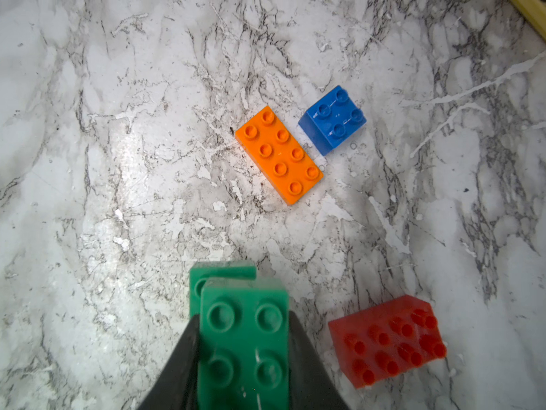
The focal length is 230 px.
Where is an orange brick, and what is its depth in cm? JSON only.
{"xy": [278, 154], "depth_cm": 16.5}
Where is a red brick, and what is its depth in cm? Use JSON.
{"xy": [386, 340], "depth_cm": 14.4}
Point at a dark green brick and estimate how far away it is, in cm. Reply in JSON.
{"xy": [245, 340], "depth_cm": 7.7}
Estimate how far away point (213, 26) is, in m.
0.183
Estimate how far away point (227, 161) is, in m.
0.172
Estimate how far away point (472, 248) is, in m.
0.175
